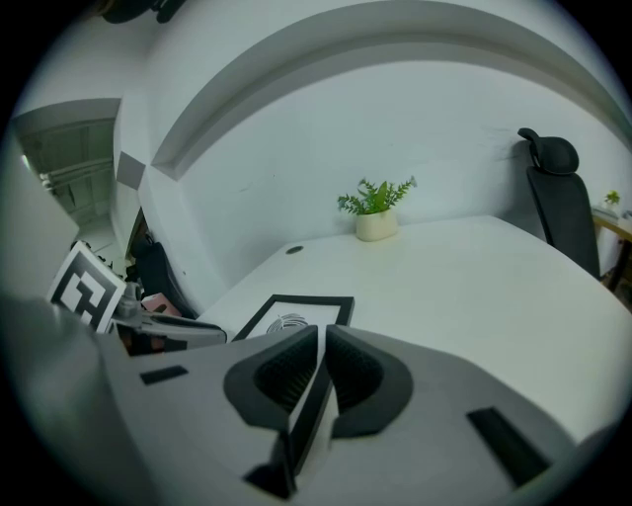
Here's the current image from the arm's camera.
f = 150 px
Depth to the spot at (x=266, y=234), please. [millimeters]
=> 675 millimeters
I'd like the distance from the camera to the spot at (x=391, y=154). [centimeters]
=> 40.6 centimeters
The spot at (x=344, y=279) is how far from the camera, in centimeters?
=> 29.0 centimeters
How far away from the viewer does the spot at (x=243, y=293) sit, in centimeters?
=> 34.2 centimeters
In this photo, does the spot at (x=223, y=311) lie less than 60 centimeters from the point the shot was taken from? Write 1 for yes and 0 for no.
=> 1
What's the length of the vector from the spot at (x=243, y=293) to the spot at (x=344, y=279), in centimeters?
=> 24.9 centimeters
